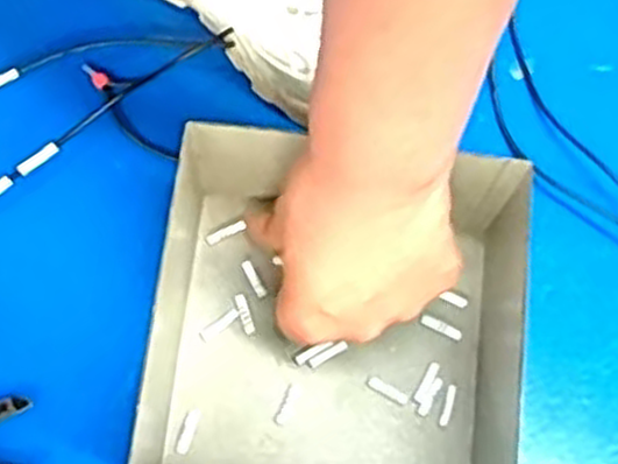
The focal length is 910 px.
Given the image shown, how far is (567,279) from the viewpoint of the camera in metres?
0.473

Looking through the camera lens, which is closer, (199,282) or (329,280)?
(329,280)

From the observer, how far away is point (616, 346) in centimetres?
46.2

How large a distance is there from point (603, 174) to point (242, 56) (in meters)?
0.201

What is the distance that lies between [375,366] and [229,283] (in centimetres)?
8.5

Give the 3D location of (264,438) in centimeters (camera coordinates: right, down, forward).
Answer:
(-2.2, 10.1, 44.2)

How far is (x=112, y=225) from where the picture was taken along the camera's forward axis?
0.473 meters

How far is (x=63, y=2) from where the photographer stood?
51.2 centimetres

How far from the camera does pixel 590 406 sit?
0.452 m

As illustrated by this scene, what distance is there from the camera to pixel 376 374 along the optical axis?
45.0cm

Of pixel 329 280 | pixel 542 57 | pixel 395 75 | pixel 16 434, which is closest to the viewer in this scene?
pixel 395 75

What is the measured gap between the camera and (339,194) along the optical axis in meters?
0.342

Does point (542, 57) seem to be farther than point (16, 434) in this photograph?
Yes

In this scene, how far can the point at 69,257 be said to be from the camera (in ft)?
1.537

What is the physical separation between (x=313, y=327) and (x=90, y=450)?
0.133 m

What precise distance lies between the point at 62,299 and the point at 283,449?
0.447ft

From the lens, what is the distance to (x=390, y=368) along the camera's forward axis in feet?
1.481

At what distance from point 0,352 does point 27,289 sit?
0.035m

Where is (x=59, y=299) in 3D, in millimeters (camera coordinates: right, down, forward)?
(-127, 34, 462)

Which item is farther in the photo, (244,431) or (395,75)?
(244,431)

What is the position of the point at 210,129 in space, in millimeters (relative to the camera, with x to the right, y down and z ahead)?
(-44, -45, 402)

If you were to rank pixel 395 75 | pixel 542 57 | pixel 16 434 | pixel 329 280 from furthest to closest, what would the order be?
1. pixel 542 57
2. pixel 16 434
3. pixel 329 280
4. pixel 395 75

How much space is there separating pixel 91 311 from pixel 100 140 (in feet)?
0.304
